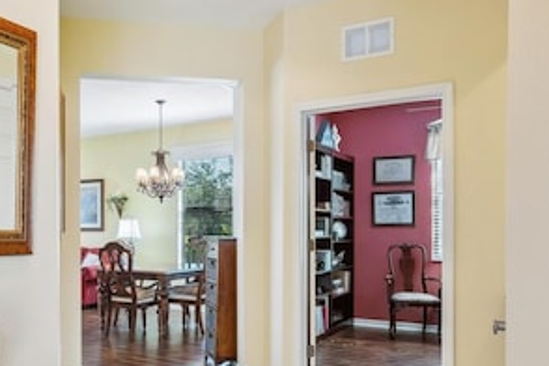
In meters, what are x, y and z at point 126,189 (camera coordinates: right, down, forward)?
(-2.39, 0.11, 8.58)

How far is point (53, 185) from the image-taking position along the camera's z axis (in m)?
1.93

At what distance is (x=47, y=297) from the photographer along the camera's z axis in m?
1.85

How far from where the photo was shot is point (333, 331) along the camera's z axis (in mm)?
6633

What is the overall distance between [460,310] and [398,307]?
3.13m

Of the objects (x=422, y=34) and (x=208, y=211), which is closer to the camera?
(x=422, y=34)

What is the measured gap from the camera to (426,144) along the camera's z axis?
713 cm

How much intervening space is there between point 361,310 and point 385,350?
1.51 meters

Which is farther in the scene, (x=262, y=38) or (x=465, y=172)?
(x=262, y=38)

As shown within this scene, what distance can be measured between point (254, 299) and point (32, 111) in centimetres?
300

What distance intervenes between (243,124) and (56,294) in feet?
9.52

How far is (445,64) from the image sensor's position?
3939mm

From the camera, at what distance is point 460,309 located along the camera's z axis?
3.79 metres

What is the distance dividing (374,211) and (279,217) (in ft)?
10.6

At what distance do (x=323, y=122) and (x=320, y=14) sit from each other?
2062 millimetres

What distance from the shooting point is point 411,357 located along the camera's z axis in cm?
550

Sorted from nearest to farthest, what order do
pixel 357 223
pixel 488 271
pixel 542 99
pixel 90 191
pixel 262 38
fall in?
1. pixel 542 99
2. pixel 488 271
3. pixel 262 38
4. pixel 357 223
5. pixel 90 191

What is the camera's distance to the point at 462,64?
390 centimetres

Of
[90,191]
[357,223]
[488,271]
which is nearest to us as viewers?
[488,271]

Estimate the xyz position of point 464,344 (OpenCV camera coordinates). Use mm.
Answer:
(1165, 1045, 3758)

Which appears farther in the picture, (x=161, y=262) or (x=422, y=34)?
(x=161, y=262)

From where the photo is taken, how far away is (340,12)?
13.8ft

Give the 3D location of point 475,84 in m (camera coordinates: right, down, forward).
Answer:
(1.19, -0.59, 3.85)
